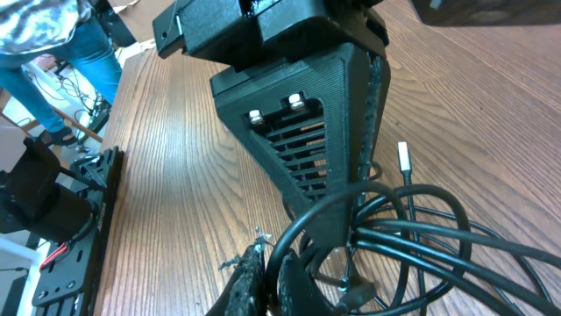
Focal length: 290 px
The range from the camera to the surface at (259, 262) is 80 mm.
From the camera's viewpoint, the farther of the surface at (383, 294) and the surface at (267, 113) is the surface at (383, 294).
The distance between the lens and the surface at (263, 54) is 108 mm.
